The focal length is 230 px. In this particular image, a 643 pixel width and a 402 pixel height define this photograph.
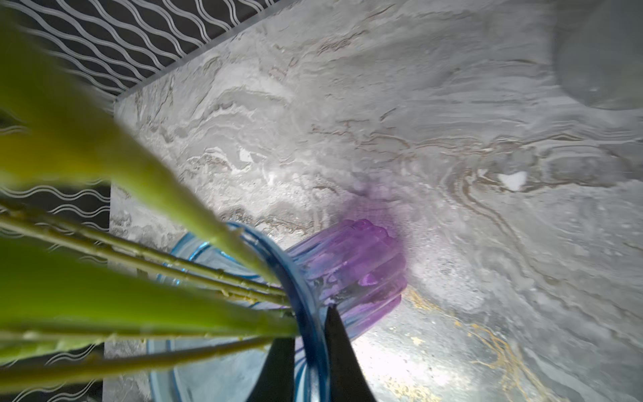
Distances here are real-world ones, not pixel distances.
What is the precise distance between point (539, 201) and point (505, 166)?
41 mm

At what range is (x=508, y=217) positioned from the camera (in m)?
0.223

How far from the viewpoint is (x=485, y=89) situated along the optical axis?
0.239 metres

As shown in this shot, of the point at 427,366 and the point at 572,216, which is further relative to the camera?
the point at 427,366

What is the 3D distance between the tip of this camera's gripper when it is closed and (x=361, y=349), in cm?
23.2

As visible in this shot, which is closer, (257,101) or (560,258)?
(560,258)

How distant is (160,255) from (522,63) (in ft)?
1.110

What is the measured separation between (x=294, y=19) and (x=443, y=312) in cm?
43.4

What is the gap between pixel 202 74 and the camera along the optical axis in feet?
1.488

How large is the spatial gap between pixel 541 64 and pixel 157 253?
0.345 m

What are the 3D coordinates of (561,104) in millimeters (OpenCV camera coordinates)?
(237, -80, 211)

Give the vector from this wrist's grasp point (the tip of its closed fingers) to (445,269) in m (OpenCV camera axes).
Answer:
(0.148, 0.025, 0.149)

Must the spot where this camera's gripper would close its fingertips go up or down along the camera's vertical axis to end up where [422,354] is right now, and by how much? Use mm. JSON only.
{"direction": "down", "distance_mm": 113}

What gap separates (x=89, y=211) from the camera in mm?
599

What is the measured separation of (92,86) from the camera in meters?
0.605

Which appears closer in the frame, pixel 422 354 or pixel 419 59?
pixel 422 354

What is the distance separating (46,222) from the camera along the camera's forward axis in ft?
0.256

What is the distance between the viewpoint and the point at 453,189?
0.245 metres

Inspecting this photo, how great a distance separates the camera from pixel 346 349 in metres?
0.071

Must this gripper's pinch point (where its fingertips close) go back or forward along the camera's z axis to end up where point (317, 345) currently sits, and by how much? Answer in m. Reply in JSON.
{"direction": "back", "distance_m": 0.021}

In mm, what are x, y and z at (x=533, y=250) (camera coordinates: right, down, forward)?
(212, 49, 213)

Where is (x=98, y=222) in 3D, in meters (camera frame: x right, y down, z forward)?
(-0.577, 0.071, 0.613)

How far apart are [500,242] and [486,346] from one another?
98 millimetres

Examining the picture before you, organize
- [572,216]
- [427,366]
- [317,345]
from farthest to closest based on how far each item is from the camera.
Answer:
[427,366]
[572,216]
[317,345]

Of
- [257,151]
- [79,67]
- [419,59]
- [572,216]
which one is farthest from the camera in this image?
[79,67]

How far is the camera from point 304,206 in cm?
32.7

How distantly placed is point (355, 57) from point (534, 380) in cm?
37.9
